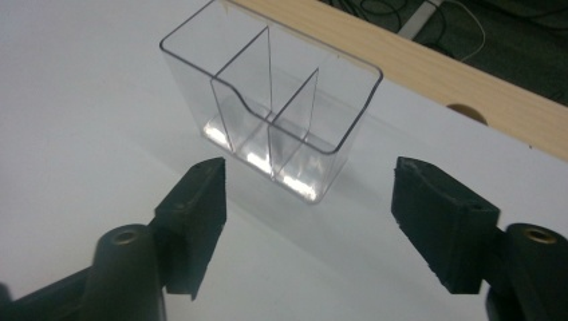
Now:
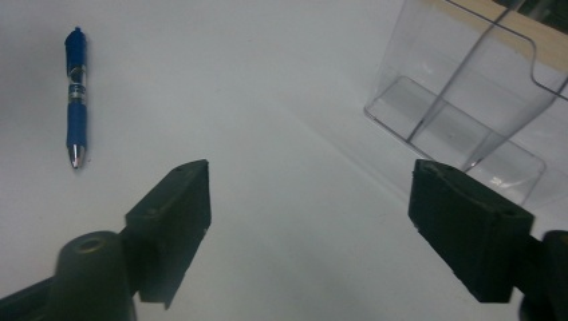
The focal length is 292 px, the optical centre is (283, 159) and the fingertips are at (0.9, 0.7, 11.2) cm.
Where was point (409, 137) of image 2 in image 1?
[237, 150]
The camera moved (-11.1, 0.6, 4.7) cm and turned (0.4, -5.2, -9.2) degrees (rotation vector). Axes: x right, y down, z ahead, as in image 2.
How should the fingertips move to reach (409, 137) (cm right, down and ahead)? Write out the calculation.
Same point in image 1: (237, 150)
Lens distortion: small
Without the rotation = (237, 150) rotated by (-0.4, 5.2, 9.2) degrees = (266, 147)
Disparity in x = 266 − 409 = -143 px
Pixels from centre = 266 − 283 = -17 px
Depth = (focal length × move right − pixels from centre × move ahead) / disparity = (292 × (-11.1) − (-17) × 4.7) / (-143) = (-3241.2 − (-79.9)) / (-143) = -3161.3 / (-143) = 22.1 cm
Right of the camera = (x − centre x) × depth / focal length = (409 − 283) × 22.1 / 292 = 9.5 cm
Down from the camera = (y − centre y) × depth / focal length = (137 − 159) × 22.1 / 292 = -1.7 cm
From the fingertips = (right, down, depth) − fingertips = (9.5, -1.7, 22.1) − (0.9, 0.7, 11.2) = (8.6, -2.4, 10.9) cm
Between the fingers? no
